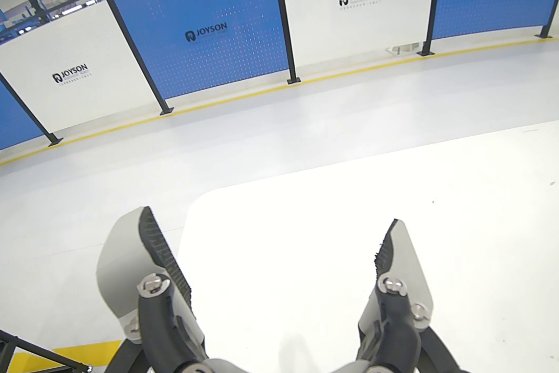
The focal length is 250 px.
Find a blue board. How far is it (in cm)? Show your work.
Pixel: (207, 28)
Edge pixels: (136, 45), (278, 9)
Size in the image = √((278 − 136)² + (45 − 9)²) = 146 px
Real size ≈ 137.6 cm
Distance from the camera = focal length × real size / size in the image = 250 × 137.6 / 146 = 235.6 cm
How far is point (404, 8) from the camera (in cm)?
225.5
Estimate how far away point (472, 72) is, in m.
2.107
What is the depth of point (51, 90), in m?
2.369
